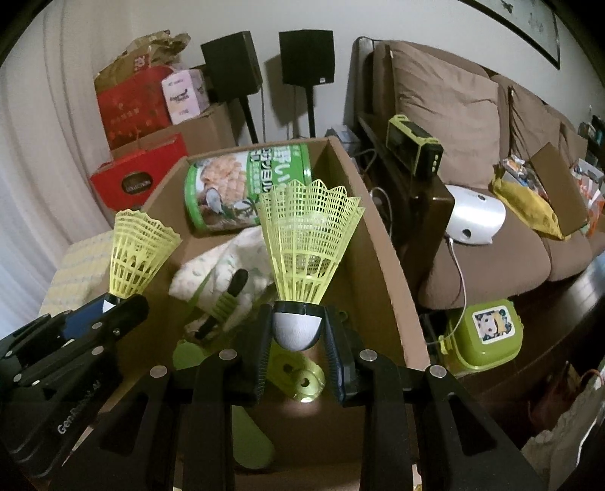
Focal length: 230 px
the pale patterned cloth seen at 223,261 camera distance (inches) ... 8.3
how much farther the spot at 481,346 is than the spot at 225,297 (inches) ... 9.6
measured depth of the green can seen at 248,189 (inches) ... 9.3
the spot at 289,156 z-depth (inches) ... 9.2
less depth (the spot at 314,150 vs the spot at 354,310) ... spot at 354,310
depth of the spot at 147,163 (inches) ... 19.7
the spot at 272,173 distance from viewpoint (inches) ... 9.1
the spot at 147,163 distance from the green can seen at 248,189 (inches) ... 18.8
